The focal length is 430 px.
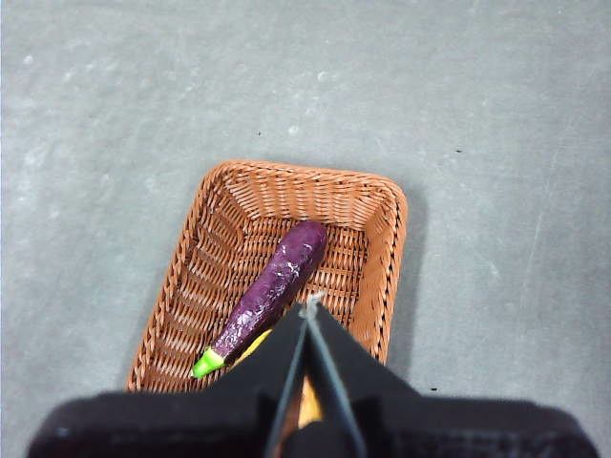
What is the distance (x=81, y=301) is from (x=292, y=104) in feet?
1.034

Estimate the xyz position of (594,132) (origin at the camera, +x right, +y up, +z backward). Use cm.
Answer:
(29.3, 10.0, -45.0)

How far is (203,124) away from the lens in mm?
516

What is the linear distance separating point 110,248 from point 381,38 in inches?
15.95

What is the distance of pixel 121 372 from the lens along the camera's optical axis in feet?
1.326

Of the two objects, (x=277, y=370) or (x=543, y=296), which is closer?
(x=277, y=370)

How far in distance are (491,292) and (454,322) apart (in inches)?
1.74

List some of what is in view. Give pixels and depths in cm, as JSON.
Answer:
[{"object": "basket", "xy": [377, 259], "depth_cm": 37.7}, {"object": "eggplant", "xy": [269, 289], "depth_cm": 36.9}]

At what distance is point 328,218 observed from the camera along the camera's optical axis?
1.399ft

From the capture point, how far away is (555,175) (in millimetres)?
435

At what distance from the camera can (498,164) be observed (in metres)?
0.448

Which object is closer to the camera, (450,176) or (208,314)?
(208,314)

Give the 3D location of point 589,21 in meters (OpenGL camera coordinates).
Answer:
(0.329, 0.246, -0.512)

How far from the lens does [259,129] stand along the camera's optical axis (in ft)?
1.655

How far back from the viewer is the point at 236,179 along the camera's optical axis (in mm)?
411

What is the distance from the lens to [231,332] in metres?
0.357

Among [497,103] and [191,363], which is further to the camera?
[497,103]

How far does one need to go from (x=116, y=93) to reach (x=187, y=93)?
0.095 metres
